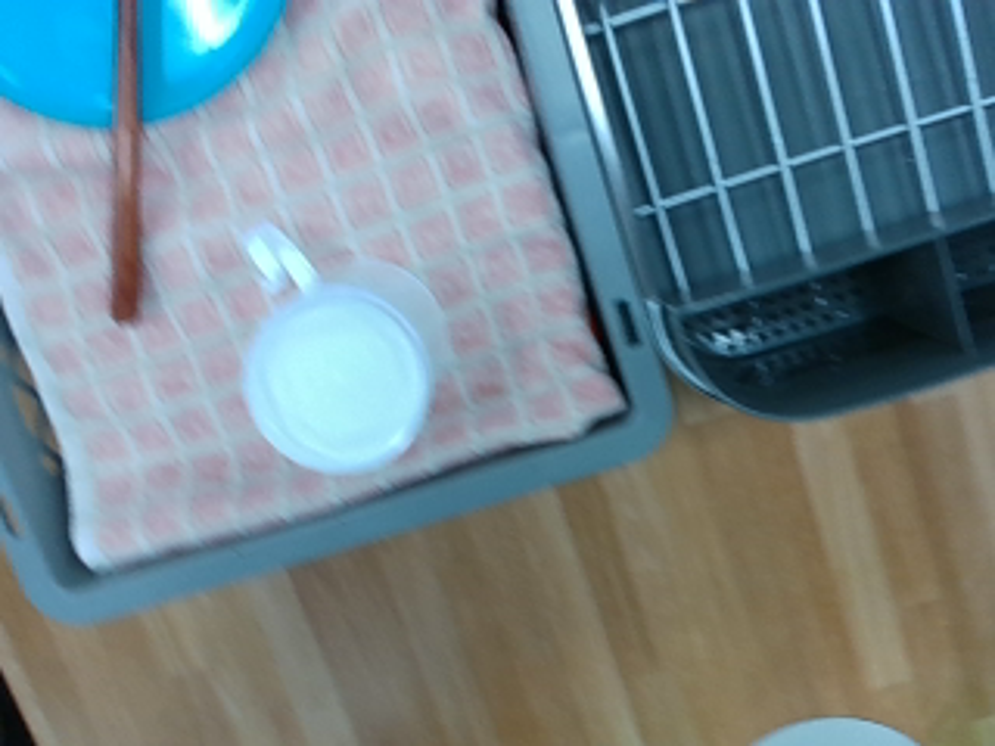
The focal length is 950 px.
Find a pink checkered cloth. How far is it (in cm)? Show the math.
Location: (377, 132)
Opposite edges: (22, 349), (547, 183)
Apparent span = √((547 − 22)² + (349 − 183)²) = 551 px
True span ≈ 24.6 cm
Depth = focal length × true span ÷ apparent span = 950 × 24.6 ÷ 551 = 42.4 cm
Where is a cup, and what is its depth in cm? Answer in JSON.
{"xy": [343, 365], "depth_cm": 34.6}
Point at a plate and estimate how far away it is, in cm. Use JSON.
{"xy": [57, 41], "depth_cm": 39.6}
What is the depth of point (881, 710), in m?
0.56
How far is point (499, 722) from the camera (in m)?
0.56
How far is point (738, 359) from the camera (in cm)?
45.9
